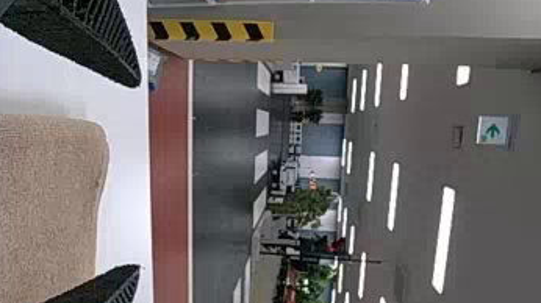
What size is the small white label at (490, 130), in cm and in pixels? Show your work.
Real size ~ 22.3 cm
Opposite edges: (479, 130), (507, 130)
Size in the image = 507 - 479 = 28 px
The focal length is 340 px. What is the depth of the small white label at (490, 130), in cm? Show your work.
Distance = focal length * real size / size in the image = 340 * 22.3 / 28 = 270.8 cm
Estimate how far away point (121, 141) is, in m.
0.414
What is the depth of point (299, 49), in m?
2.219
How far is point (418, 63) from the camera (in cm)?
249.4
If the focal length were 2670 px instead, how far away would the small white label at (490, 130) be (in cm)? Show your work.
Distance = focal length * real size / size in the image = 2670 * 22.3 / 28 = 2126.5 cm
